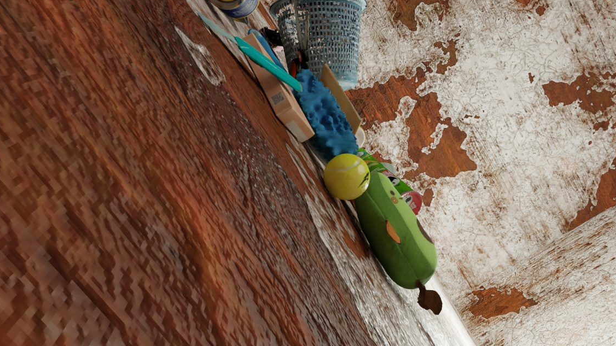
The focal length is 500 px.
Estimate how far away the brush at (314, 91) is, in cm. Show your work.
Opposite edges: (253, 30), (325, 163)
True size parallel to the image plane ≈ 24.6 cm
Apparent size = √((325 − 253)² + (163 − 30)²) = 151 px
Distance from the camera = focal length × true size / apparent size = 500 × 24.6 / 151 = 81.5 cm
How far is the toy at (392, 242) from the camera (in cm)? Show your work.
Opposite edges: (365, 191), (441, 309)
True size parallel to the image plane ≈ 22.0 cm
Apparent size = √((441 − 365)² + (309 − 191)²) = 140 px
Distance from the camera = focal length × true size / apparent size = 500 × 22.0 / 140 = 78.6 cm
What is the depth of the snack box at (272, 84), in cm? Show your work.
Opposite edges: (245, 36), (305, 141)
True size parallel to the image plane ≈ 17.4 cm
Apparent size = √((305 − 245)² + (141 − 36)²) = 121 px
Distance from the camera = focal length × true size / apparent size = 500 × 17.4 / 121 = 71.9 cm
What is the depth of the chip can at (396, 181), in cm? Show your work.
Opposite edges: (360, 147), (421, 207)
True size parallel to the image plane ≈ 18.5 cm
Apparent size = √((421 − 360)² + (207 − 147)²) = 86 px
Distance from the camera = focal length × true size / apparent size = 500 × 18.5 / 86 = 107.6 cm
